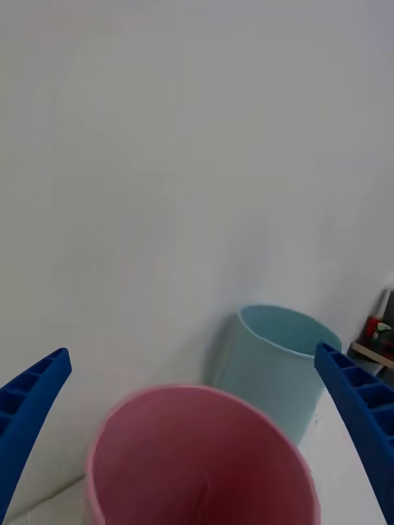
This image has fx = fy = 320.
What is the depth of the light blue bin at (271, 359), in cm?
46.8
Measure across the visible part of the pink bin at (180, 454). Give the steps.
Physical size ≈ 16.1 cm
Edge pixels: (89, 455), (299, 455)
Size in pixels = 299 − 89 = 210 px
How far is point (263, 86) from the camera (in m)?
0.40
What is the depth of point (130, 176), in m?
0.31
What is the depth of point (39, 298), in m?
0.29
